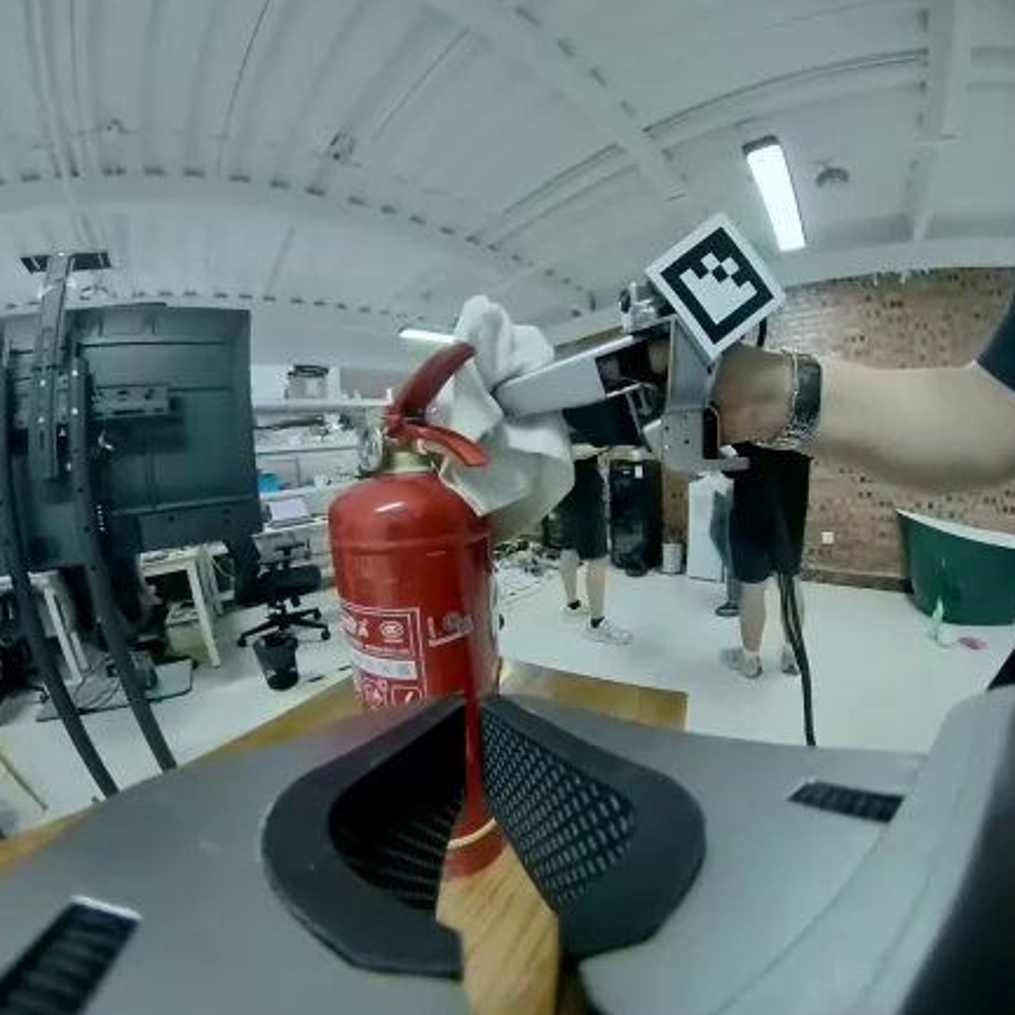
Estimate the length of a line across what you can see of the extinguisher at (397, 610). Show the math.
Physical span ≈ 10.5 cm
Endpoints: (343, 614), (490, 605)
Apparent span = √((490 - 343)² + (614 - 605)²) = 147 px
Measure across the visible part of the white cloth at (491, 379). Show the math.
Physical span ≈ 17.6 cm
Endpoints: (477, 295), (517, 534)
Apparent span = √((517 - 477)² + (534 - 295)²) = 242 px
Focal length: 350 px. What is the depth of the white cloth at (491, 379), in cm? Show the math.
Distance from the camera = focal length · physical span / apparent span = 350 · 17.6 / 242 = 25.5 cm
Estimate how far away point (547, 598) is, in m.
2.77
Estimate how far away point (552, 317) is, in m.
3.83
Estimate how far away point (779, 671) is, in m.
1.36
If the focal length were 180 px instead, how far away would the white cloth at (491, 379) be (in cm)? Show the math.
Distance from the camera = focal length · physical span / apparent span = 180 · 17.6 / 242 = 13.1 cm
